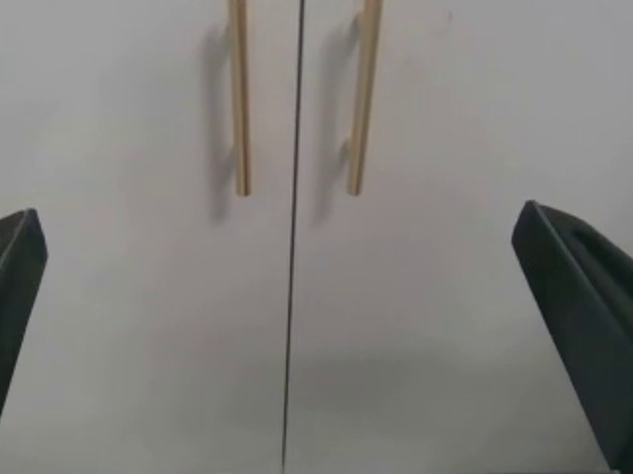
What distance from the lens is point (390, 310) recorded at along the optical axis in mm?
657

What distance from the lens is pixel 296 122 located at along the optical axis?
19.47 inches

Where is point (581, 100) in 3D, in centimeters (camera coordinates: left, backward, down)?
(-19.9, -51.6, -10.3)

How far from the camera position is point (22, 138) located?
0.473m

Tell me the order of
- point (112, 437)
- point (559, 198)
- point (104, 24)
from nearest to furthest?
point (104, 24) → point (559, 198) → point (112, 437)

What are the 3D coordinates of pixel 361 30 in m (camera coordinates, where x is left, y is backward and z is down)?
(-0.029, -0.441, -0.139)

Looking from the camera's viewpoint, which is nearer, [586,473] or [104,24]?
[104,24]

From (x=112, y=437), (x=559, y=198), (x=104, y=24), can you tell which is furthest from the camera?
(x=112, y=437)

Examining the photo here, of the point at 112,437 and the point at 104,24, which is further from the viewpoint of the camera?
the point at 112,437

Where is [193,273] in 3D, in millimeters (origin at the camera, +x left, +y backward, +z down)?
(116, -592, 34)

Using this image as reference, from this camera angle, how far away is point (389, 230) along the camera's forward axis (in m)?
0.583

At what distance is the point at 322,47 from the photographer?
0.456m

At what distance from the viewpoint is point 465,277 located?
2.086 feet

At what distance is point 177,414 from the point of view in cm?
74.4

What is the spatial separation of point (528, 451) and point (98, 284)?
60.6cm

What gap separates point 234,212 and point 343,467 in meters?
0.468

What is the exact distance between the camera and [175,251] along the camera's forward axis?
572 millimetres

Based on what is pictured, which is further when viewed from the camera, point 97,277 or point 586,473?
point 586,473

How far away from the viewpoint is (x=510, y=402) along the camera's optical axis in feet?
2.593

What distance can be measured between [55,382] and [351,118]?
1.456ft

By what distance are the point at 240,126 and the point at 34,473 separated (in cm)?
60.3

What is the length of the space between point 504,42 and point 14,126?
1.195 ft

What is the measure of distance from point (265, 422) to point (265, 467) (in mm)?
108
